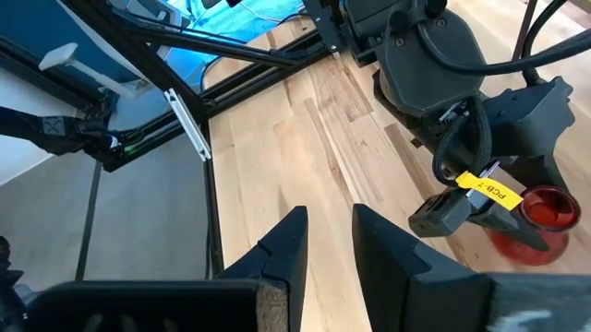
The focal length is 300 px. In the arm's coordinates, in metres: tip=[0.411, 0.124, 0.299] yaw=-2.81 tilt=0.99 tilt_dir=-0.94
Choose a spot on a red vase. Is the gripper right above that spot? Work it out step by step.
Red vase: at (548, 207)
Going straight down, the gripper lands at: (420, 311)
Gap right in the image: about 0.133 m
Gap up in the image: about 0.068 m
Image right, in the arm's axes = (cos(yaw), sin(yaw)) = (cos(-2.81), sin(-2.81)) = (-0.946, -0.326)
Image up, in the arm's axes = (-sin(yaw), cos(yaw)) = (0.326, -0.946)
Move = gap right * image right + gap up * image up = 0.133 * (-0.946, -0.326) + 0.068 * (0.326, -0.946) = (-0.104, -0.108) m
New position = tip + move = (0.411, 0.124) + (-0.104, -0.108) = (0.307, 0.016) m
Distance to move = sqrt((-0.104)^2 + (-0.108)^2) = 0.150 m
Lined up (within 0.02 m)? 0.150 >= 0.02, so no
